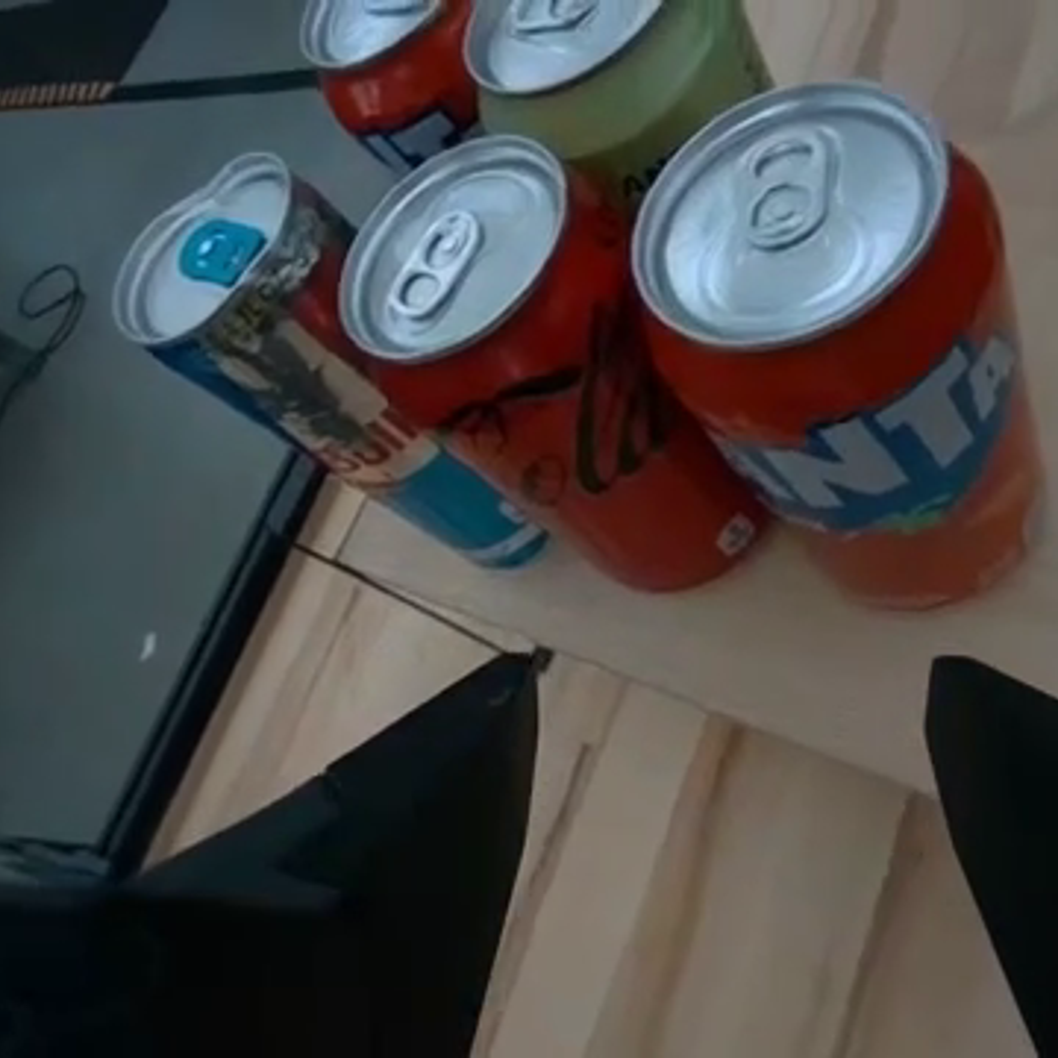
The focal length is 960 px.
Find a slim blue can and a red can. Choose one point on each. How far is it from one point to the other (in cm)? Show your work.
Slim blue can: at (224, 298), depth ≈ 19.7 cm
Red can: at (486, 292), depth ≈ 18.0 cm
Gap in the image plane ≈ 5.8 cm
Depth gap = 19.7 - 18.0 = 1.7 cm
Total distance = sqrt(gap in the image plane^2 + depth gap^2) = sqrt(5.8^2 + 1.7^2) = 6.0 cm
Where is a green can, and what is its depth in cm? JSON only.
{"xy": [609, 74], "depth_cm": 19.7}
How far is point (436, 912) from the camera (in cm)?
7.1
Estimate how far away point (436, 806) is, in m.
0.070
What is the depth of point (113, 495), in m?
1.867
